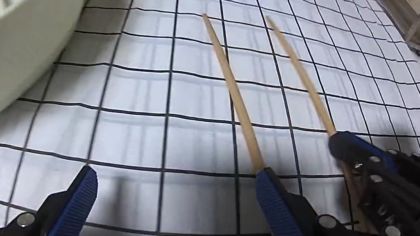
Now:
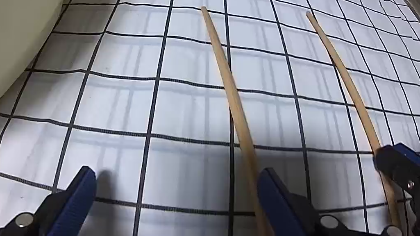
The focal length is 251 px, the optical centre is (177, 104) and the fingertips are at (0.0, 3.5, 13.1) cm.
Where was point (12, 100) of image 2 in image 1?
[41, 89]
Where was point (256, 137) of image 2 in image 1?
[252, 116]
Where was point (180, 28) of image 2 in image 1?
[185, 31]
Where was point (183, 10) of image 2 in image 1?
[187, 15]
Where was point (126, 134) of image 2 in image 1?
[148, 115]
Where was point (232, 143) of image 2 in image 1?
[233, 120]
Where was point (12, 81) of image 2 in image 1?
[42, 73]
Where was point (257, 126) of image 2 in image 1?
[253, 109]
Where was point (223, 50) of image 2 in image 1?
[222, 49]
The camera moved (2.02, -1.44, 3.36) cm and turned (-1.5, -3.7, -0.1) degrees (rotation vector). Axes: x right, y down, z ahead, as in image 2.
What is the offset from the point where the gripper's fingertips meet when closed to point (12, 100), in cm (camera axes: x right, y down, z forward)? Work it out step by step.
Same point in image 1: (41, 89)
Lens distortion: too large to triangulate
Estimated depth ≈ 14.5 cm
Right of the camera ≈ -11.3 cm
Down from the camera ≈ -0.2 cm
From the fingertips = (right, down, depth) - fingertips = (-11.3, -0.2, 14.5) - (0.0, 3.5, 13.1) = (-11.3, -3.7, 1.4) cm
Between the fingers? no
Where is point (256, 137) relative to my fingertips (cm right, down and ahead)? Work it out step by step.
Same point in image 1: (252, 116)
Lens distortion: small
Corrected for the turn = (252, 116) rotated by (1.5, 3.7, 0.1) degrees = (270, 110)
Parallax in y = 110 - 137 = -27 px
Pixels from centre = 110 - 104 = 6 px
Depth = (focal length * move down - pixels from centre * move ahead) / parallax = (251 * (-1.44) - 6 * 3.36) / (-27) = (-361.44 - 20.16) / (-27) = -381.6 / (-27) = 14.1 cm
Right of the camera ≈ 4.6 cm
Down from the camera ≈ 1.9 cm
From the fingertips = (right, down, depth) - fingertips = (4.6, 1.9, 14.1) - (0.0, 3.5, 13.1) = (4.6, -1.6, 1.0) cm
Between the fingers? maybe
